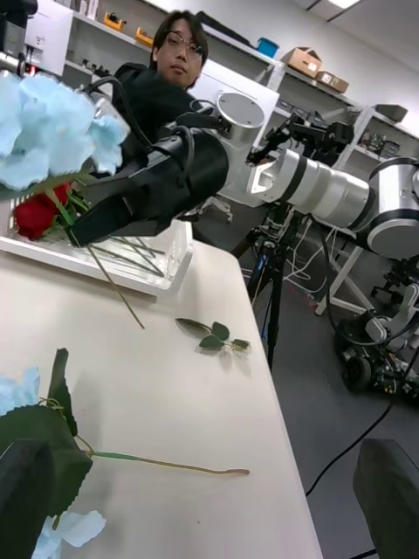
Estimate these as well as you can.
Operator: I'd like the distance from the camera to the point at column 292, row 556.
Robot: Around 36.2 centimeters.
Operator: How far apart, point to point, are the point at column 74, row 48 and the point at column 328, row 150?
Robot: They're about 517.0 centimeters apart.
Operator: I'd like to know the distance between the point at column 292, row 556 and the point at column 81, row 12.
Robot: I get 602.0 centimeters.
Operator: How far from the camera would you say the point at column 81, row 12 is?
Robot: I'd estimate 457.3 centimeters.
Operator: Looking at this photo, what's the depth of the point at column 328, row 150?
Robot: I'd say 106.2 centimeters.
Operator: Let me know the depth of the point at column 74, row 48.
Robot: 475.0 centimeters, roughly.
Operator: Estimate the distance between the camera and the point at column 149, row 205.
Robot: It's about 34.2 centimeters away.
